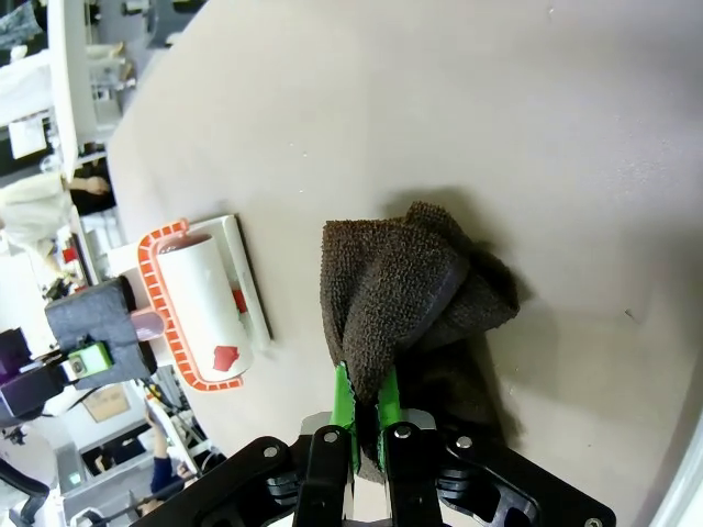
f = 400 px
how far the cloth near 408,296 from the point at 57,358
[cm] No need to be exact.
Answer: 30 cm
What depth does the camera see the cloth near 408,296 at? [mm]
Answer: Looks like 118 mm.
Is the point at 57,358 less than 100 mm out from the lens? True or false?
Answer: False
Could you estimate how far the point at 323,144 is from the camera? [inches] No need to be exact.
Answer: 7 in, roughly.
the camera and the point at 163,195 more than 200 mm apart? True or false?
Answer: True
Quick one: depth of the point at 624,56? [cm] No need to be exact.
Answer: The camera is 8 cm from the point at 624,56.
